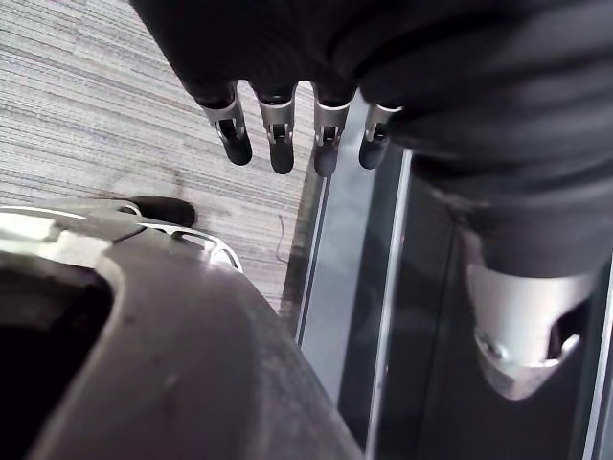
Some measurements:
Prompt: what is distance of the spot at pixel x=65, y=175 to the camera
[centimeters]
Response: About 49.4 cm.

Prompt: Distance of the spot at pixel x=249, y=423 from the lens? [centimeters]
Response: About 6.0 cm.

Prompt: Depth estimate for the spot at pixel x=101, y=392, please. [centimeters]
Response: About 6.1 cm.

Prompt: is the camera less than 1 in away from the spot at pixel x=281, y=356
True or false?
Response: False.

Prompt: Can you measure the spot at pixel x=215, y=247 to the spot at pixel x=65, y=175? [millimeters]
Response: About 472 mm.

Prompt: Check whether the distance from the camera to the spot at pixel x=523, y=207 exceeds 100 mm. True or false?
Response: False.

